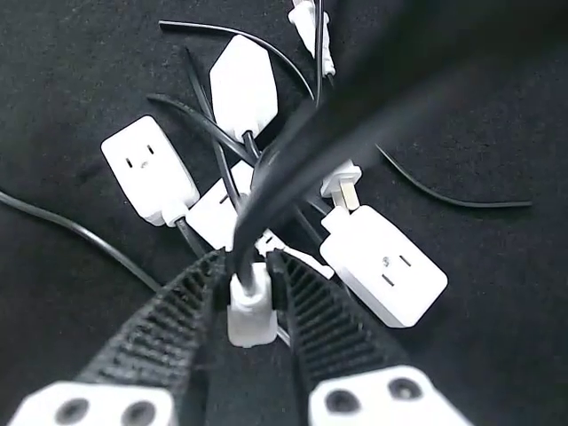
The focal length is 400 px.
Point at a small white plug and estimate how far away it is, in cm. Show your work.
Position in the image: (243, 84)
Edges: (211, 92), (275, 84)
Apparent size = √((275 − 211)² + (92 − 84)²) = 64 px
Physical size ≈ 3.2 cm
Distance = focal length × physical size ÷ apparent size = 400 × 3.2 ÷ 64 = 20.0 cm
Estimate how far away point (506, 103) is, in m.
0.208
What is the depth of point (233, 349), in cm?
18.2
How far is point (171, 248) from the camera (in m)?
0.197
